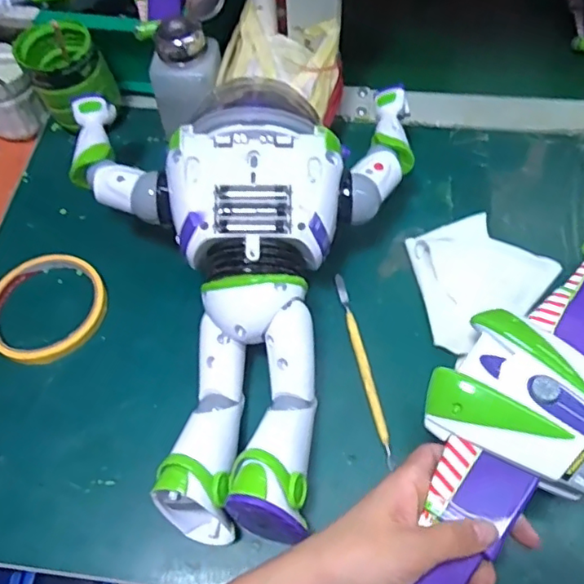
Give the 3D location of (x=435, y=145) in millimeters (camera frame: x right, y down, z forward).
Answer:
(128, -131, 502)

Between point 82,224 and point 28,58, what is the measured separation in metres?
0.145

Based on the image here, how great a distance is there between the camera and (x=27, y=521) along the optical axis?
357 millimetres

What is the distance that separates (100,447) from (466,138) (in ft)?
1.301

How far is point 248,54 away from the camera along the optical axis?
0.435 metres

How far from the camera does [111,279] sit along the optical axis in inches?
17.54

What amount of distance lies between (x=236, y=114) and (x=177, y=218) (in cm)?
8.0

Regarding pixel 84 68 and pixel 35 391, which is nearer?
pixel 35 391

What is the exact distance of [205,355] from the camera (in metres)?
0.372

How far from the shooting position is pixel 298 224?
364 millimetres

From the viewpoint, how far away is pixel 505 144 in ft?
1.639

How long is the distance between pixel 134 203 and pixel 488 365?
0.843 feet

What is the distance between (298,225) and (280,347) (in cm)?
8.0

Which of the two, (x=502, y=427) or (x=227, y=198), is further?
(x=227, y=198)

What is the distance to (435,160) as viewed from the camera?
0.493m

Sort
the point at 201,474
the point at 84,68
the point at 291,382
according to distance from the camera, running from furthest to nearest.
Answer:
the point at 84,68 → the point at 291,382 → the point at 201,474

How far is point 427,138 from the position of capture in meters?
0.507

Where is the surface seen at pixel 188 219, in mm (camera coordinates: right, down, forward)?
(-68, -47, 366)

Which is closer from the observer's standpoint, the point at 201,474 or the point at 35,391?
the point at 201,474

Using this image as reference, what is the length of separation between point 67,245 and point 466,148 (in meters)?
0.353

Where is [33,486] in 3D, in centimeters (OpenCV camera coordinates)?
(-16.9, 12.7, 36.6)

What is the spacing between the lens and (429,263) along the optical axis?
16.90 inches

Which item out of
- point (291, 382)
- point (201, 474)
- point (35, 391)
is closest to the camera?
point (201, 474)
